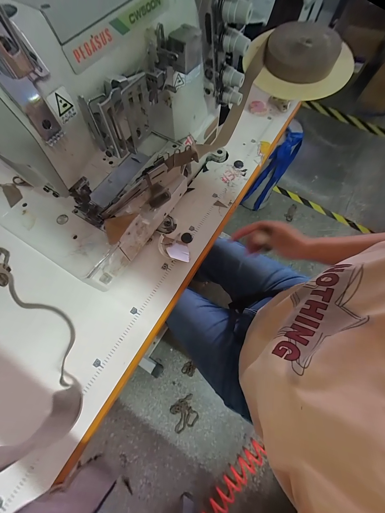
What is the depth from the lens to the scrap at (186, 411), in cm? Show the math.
Edge pixels: (191, 393), (177, 433)
Actual size across the view ≈ 19.7 cm
Size in the image = √((191 − 177)² + (433 − 393)²) = 42 px
Focal length ≈ 210 px
Distance from the camera = focal length × actual size / size in the image = 210 × 19.7 / 42 = 98.5 cm
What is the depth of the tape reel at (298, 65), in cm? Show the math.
Edge pixels: (242, 60), (354, 61)
Actual size across the view ≈ 27.0 cm
Size in the image = √((354 − 242)² + (61 − 60)²) = 112 px
Distance from the camera = focal length × actual size / size in the image = 210 × 27.0 / 112 = 50.6 cm
